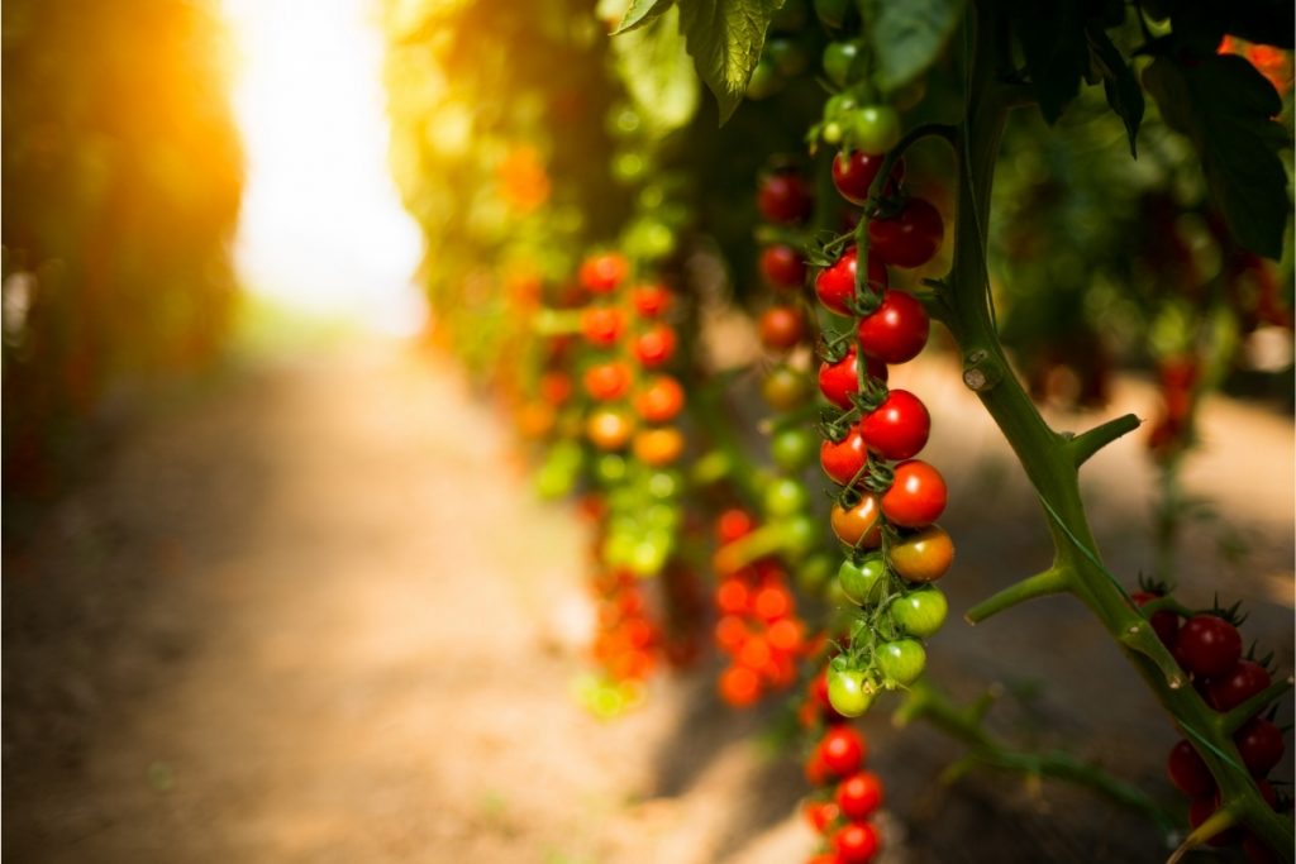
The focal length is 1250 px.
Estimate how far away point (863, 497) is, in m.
0.460
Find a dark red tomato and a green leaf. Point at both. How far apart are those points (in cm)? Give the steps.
Dark red tomato: pixel (846, 281), depth ≈ 45.9 cm
Green leaf: pixel (1118, 84), depth ≈ 47.2 cm
Difference across the image ≈ 13.0 cm
Depth difference = 47.2 - 45.9 = 1.3 cm
Straight-line distance = √(difference across the image² + depth difference²) = √(13.0² + 1.3²) = 13.1 cm
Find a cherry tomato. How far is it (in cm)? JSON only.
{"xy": [908, 234], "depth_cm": 46.7}
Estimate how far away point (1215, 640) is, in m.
0.501
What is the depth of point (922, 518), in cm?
44.4
